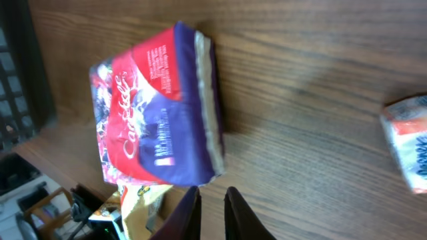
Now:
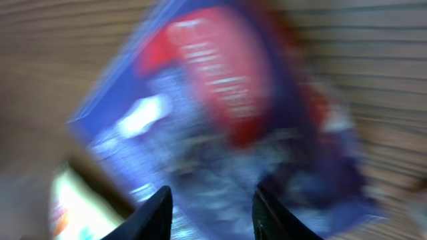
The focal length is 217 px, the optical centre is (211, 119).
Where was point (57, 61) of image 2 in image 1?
[136, 15]
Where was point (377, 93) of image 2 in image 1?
[401, 23]
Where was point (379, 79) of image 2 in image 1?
[403, 10]
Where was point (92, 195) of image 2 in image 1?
hidden
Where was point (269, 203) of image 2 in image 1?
on the gripper
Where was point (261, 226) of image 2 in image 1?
on the gripper
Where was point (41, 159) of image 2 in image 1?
hidden
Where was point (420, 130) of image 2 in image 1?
out of view
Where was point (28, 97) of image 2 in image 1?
[108, 48]
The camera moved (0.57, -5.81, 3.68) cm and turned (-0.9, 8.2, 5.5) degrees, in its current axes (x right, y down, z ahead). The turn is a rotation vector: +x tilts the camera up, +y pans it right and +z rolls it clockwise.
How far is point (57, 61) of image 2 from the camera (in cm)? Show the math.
In image 1: (136, 15)
Lens distortion: small
Corrected for the turn = (136, 15) rotated by (0.9, -8.2, -5.5) degrees = (88, 13)
Disparity in y = 13 - 61 = -48 px
Pixels from centre = 13 - 119 = -106 px
Depth = (focal length × move down - pixels from centre × move ahead) / disparity = (217 × (-5.81) - (-106) × 3.68) / (-48) = (-1260.77 - (-390.08)) / (-48) = -870.69 / (-48) = 18.1 cm
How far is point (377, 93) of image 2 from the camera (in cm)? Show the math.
In image 1: (401, 23)
Lens distortion: small
Corrected for the turn = (401, 23) rotated by (0.9, -8.2, -5.5) degrees = (344, 14)
Disparity in y = 14 - 93 = -79 px
Pixels from centre = 14 - 119 = -105 px
Depth = (focal length × move down - pixels from centre × move ahead) / disparity = (217 × (-5.81) - (-105) × 3.68) / (-79) = (-1260.77 - (-386.4)) / (-79) = -874.37 / (-79) = 11.1 cm
